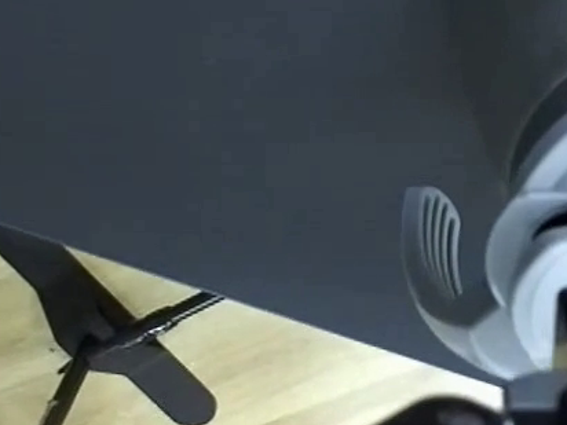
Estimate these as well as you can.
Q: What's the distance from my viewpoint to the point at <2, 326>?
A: 1463 millimeters
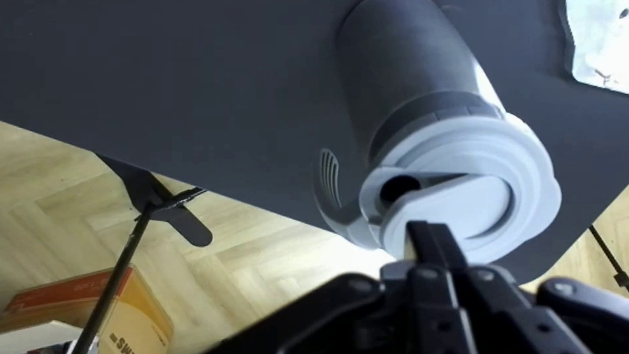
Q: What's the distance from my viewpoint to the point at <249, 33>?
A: 416 millimeters
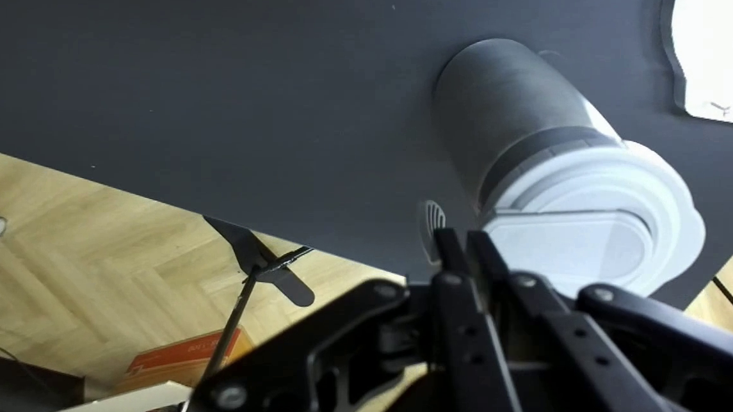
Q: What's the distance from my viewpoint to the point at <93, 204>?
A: 1356 millimeters
